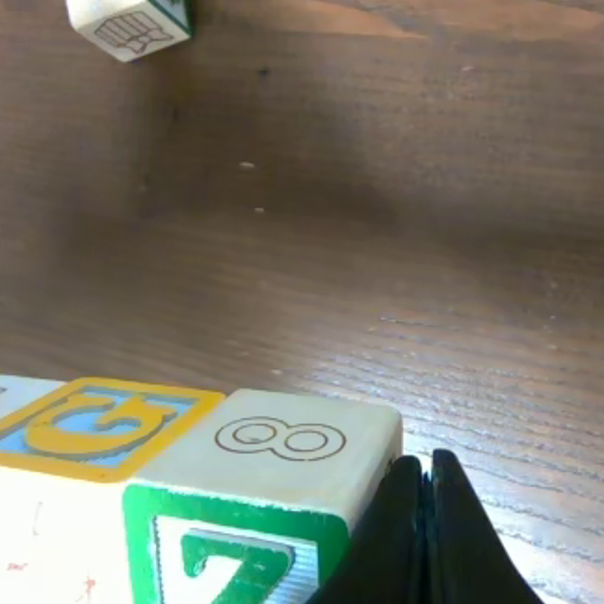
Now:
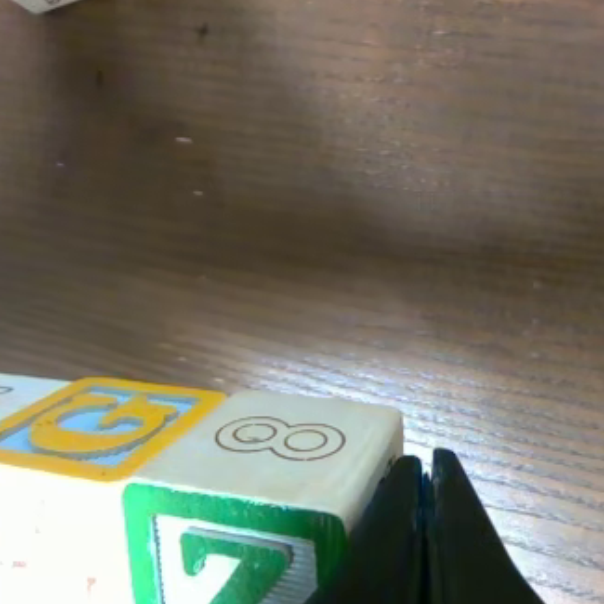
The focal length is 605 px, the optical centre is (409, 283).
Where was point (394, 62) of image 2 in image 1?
[428, 95]
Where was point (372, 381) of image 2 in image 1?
[410, 371]
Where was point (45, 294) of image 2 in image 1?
[129, 299]
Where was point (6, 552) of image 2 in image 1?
moved
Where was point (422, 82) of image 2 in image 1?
[452, 112]
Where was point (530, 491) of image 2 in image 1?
[551, 468]
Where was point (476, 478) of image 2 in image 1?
[501, 459]
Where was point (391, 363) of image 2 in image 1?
[426, 355]
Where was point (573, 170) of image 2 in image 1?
[585, 184]
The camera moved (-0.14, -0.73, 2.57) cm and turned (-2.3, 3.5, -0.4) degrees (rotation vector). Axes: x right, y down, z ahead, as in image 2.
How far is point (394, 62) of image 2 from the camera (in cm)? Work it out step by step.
Same point in image 1: (428, 95)
Lens distortion: small
Without the rotation = (428, 95) rotated by (2.3, -3.5, 0.4) degrees = (392, 68)
Disparity in y = 68 - 62 = 6 px, too small to triangulate
Estimated depth ~ 18.0 cm
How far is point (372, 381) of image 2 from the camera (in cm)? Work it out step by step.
Same point in image 1: (410, 371)
Lens distortion: small
Without the rotation = (410, 371) rotated by (2.3, -3.5, 0.4) degrees = (373, 346)
Disparity in y = 346 - 381 = -35 px
Pixels from centre = 346 - 283 = 63 px
Depth = (focal length * move down - pixels from centre * move ahead) / disparity = (605 * (-0.73) - 63 * 2.57) / (-35) = (-441.65 - 161.91) / (-35) = -603.56 / (-35) = 17.2 cm
